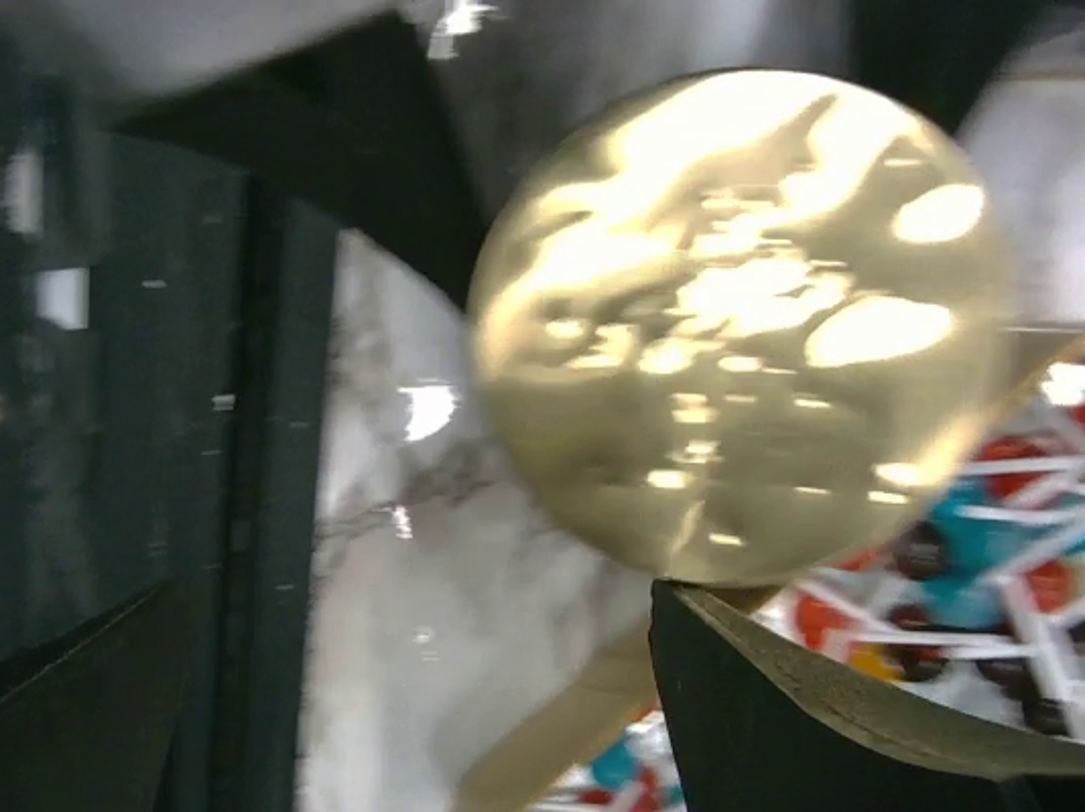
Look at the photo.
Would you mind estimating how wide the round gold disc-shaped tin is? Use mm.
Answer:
The physical width of the round gold disc-shaped tin comes out to 80mm.
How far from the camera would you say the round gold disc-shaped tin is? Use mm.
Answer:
From the viewpoint of this photo, the round gold disc-shaped tin is 124mm away.
